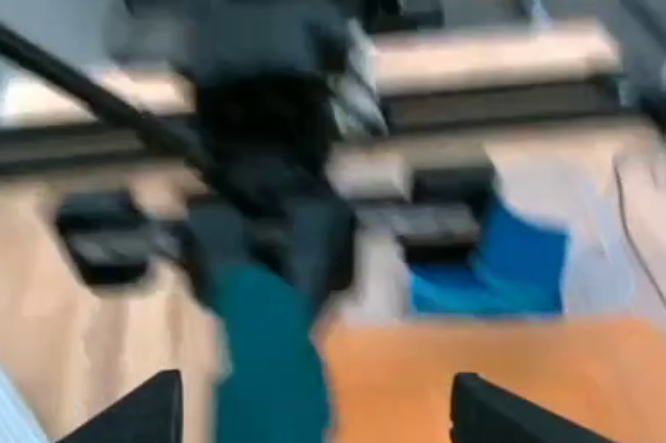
| gripper advance to level with the workstation near <634, 366> | 0.25 meters |
| lateral move to align with the workstation near <634, 366> | Right 0.24 meters |
